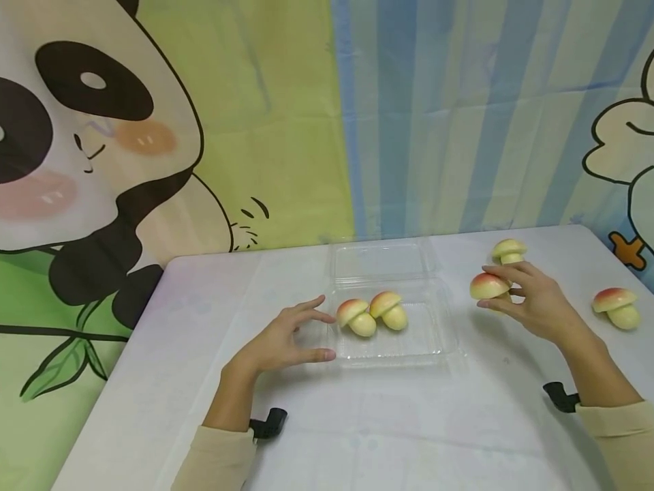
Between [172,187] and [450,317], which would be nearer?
[450,317]

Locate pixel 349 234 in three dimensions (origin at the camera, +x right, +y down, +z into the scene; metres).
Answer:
(0.053, -0.028, 0.748)

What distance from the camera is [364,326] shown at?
1.823 feet

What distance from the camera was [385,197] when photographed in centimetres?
66.5

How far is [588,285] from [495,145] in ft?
1.147

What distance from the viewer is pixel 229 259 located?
2.520 ft

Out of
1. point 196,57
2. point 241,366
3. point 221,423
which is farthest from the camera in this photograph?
point 196,57

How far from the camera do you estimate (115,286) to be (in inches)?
24.13

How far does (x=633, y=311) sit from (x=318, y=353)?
53.9 centimetres

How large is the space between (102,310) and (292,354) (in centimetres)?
37.4

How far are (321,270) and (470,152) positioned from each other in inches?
15.64

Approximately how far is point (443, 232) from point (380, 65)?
41.7 centimetres

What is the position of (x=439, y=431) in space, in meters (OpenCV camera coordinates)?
(0.159, 0.292, 0.439)

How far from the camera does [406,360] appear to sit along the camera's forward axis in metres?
0.525

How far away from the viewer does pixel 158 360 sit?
0.592m

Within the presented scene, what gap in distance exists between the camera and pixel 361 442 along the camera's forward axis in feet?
1.454

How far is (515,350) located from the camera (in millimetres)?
511

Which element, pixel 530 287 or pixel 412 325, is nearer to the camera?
pixel 530 287

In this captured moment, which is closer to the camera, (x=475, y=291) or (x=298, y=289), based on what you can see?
(x=475, y=291)

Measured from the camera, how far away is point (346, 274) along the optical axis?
2.210 ft

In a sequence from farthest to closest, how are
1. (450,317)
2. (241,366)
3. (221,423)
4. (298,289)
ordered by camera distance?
(298,289), (450,317), (241,366), (221,423)

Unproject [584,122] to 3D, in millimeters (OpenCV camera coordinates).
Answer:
(486, -258, 563)

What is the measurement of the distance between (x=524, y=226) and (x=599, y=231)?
0.171m
